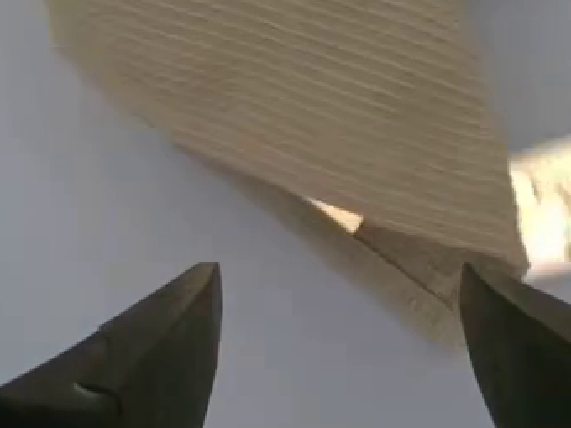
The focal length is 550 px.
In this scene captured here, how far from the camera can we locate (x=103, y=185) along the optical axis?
21.5 centimetres

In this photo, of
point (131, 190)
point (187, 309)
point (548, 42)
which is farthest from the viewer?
point (131, 190)

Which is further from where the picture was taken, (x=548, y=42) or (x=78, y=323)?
(x=78, y=323)

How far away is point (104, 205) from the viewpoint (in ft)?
0.71

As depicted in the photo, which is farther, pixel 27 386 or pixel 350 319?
pixel 350 319

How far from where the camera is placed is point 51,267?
0.23 m

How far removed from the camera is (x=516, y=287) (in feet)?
0.31

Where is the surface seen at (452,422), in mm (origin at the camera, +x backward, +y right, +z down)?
(-187, 57, 70)

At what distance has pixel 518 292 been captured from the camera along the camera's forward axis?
9.1 cm

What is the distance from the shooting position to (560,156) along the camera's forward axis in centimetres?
17.1

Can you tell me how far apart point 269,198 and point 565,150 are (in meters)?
0.10

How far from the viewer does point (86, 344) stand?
2.81 inches

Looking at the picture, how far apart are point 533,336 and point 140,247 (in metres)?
0.16

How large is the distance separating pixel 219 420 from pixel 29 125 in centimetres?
14.0

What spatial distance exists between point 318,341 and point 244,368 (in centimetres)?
3.1

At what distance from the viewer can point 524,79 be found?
0.559 feet

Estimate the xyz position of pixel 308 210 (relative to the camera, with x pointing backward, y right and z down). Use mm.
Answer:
(-196, 8, -1)

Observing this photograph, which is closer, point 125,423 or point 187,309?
point 125,423

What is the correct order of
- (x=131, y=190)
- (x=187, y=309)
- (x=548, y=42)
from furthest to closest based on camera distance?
1. (x=131, y=190)
2. (x=548, y=42)
3. (x=187, y=309)

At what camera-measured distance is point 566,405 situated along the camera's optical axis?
73 millimetres

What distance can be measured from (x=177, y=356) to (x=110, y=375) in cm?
1.5

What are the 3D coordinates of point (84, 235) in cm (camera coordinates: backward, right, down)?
(-21.9, -8.0, 0.9)

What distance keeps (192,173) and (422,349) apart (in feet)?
0.34
